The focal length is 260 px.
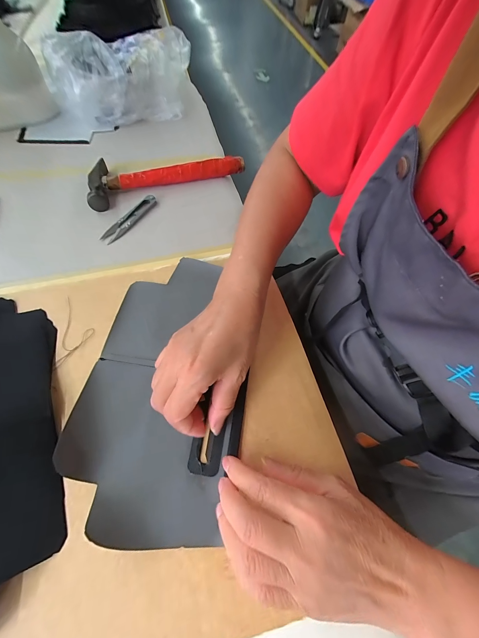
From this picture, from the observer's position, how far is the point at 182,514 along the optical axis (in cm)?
23.3

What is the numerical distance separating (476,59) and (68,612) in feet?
1.498

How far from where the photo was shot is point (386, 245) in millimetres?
197

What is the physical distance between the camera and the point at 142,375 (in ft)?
0.927

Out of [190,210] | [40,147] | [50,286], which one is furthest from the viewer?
[40,147]

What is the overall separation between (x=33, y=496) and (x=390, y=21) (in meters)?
0.458

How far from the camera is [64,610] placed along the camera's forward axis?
0.651 feet

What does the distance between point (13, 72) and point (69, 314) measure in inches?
17.26

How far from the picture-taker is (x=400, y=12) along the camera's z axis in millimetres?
176

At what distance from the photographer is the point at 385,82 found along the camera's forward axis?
196 mm

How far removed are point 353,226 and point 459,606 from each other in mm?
273

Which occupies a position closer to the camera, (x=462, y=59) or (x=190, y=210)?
(x=462, y=59)

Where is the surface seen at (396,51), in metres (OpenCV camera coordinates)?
(0.111, -0.190, 0.185)

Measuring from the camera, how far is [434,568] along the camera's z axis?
0.171 m

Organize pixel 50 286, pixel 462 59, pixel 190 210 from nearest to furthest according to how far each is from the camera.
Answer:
1. pixel 462 59
2. pixel 50 286
3. pixel 190 210

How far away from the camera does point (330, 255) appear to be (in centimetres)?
46.0

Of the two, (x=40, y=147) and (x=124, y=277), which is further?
(x=40, y=147)

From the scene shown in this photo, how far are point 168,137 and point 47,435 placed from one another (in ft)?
1.894

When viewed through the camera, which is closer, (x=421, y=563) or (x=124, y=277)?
(x=421, y=563)

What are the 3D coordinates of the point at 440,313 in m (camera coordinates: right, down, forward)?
(0.129, -0.003, 0.168)

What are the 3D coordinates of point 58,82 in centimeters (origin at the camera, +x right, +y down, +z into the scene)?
(-29.6, -38.9, 42.9)

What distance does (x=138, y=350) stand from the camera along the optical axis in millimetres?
294

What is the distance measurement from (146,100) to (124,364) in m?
0.476
